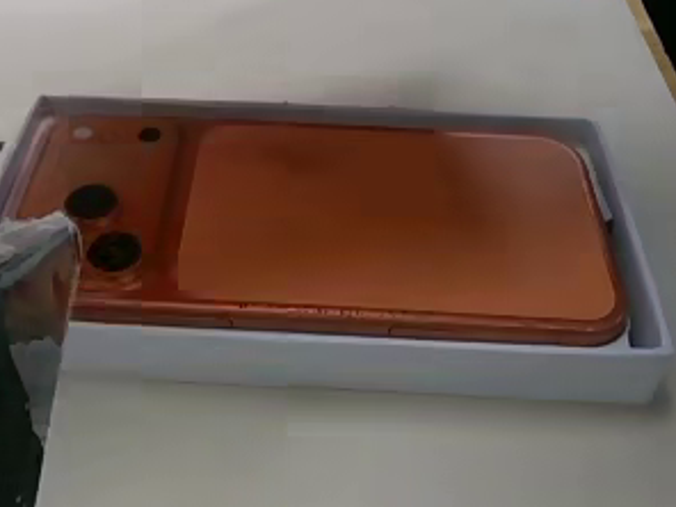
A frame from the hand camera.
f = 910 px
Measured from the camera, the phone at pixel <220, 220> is twenty-four centimetres away.
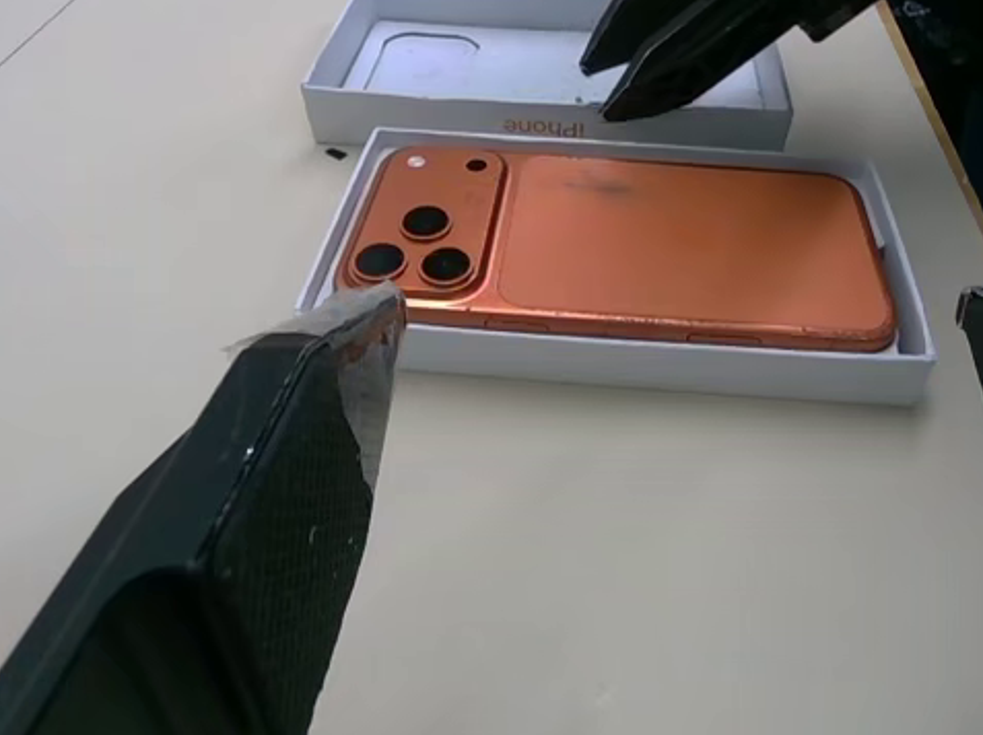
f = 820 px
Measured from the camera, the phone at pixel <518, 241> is twenty-five centimetres away.
